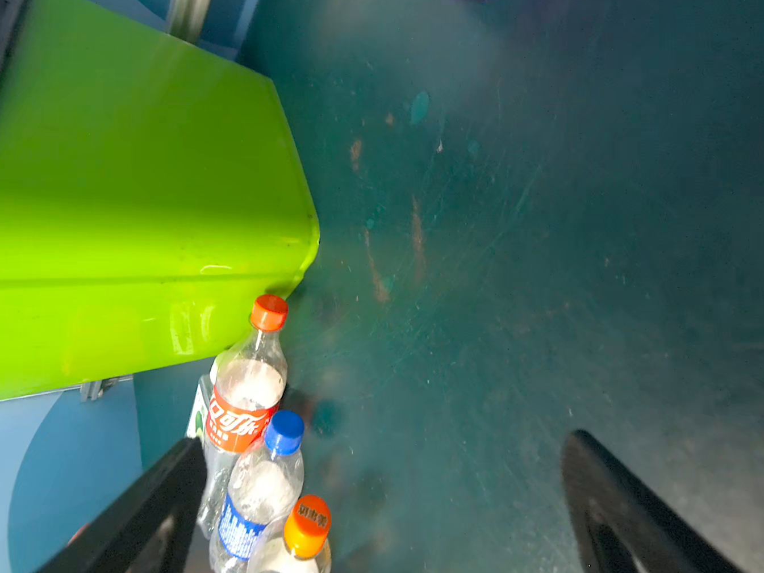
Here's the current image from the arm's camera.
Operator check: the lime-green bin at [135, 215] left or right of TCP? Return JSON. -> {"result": "left"}
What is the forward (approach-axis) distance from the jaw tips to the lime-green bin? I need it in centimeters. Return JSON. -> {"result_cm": 16.2}
